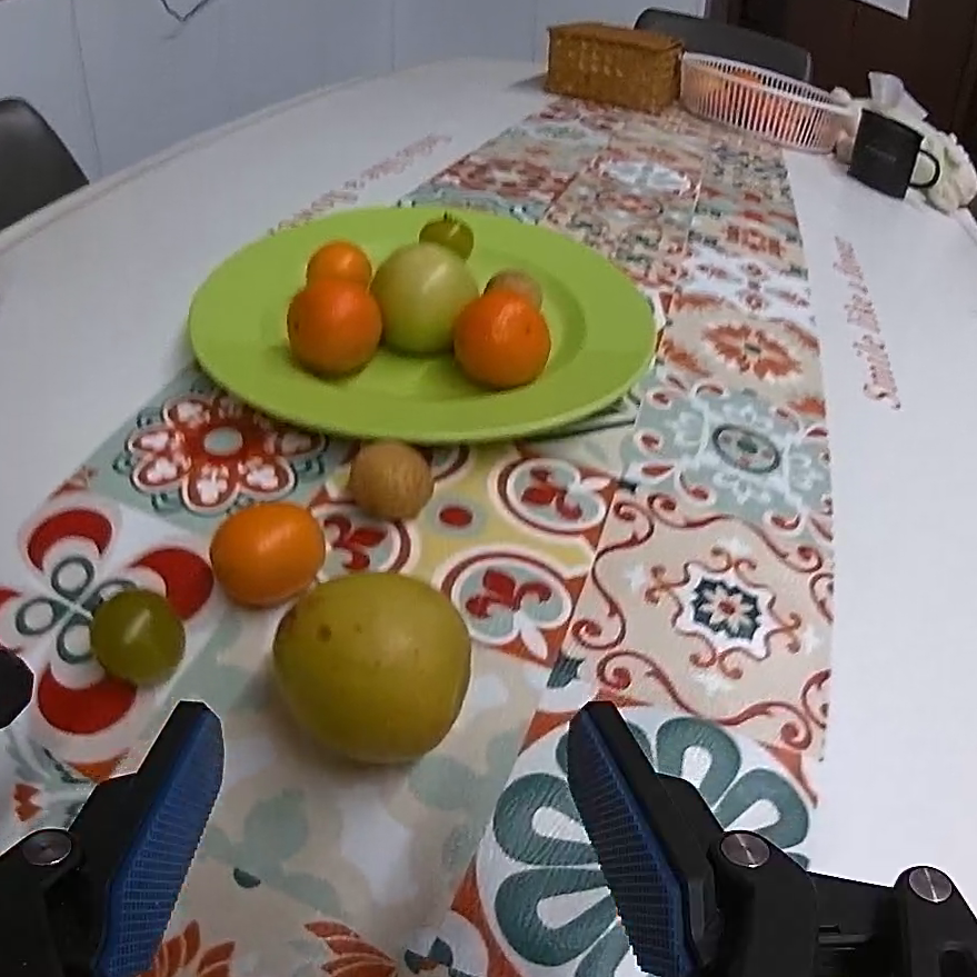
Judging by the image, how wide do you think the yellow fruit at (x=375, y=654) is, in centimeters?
I'd say 4.6 cm.
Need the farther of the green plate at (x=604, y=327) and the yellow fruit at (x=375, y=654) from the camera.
The green plate is farther.
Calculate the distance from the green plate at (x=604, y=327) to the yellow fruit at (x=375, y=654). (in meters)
Looks like 0.216 m.
